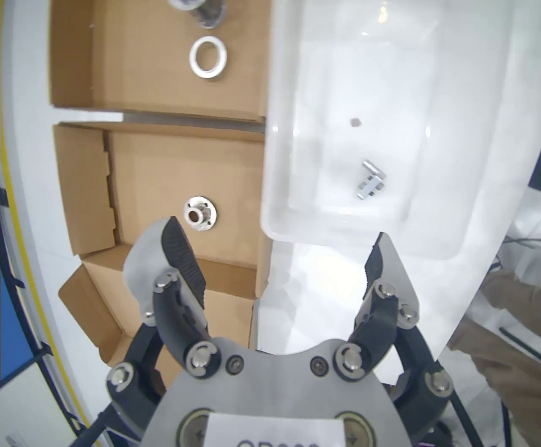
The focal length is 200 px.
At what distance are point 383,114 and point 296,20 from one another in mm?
153

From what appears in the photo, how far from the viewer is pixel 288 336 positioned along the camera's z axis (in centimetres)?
36.4

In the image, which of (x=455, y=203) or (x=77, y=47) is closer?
(x=455, y=203)

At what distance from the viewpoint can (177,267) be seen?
0.313ft

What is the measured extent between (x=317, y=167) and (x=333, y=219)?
0.076 m

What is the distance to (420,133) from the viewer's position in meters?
0.240

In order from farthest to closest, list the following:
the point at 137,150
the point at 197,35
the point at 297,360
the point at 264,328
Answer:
the point at 264,328 > the point at 137,150 > the point at 197,35 > the point at 297,360

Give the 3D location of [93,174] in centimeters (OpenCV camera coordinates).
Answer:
(-27.5, -8.0, 30.9)

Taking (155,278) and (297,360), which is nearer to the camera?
(297,360)

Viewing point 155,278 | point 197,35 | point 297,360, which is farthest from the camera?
point 197,35

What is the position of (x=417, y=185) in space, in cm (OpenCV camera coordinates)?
(19.7, -5.1, 25.6)

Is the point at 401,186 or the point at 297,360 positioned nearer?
the point at 297,360

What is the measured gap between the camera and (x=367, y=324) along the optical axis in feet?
0.237

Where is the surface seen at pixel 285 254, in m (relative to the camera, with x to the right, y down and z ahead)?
(0.031, 0.046, 0.317)

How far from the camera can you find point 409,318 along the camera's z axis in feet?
0.261

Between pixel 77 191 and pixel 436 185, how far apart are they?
0.513m

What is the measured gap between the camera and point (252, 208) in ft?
0.992

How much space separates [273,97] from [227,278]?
0.237m

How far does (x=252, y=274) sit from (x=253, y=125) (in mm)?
209

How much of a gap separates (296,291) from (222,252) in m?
0.139

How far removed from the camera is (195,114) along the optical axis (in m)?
0.278

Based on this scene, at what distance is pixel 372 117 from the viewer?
245mm

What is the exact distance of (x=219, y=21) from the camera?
24.0 cm
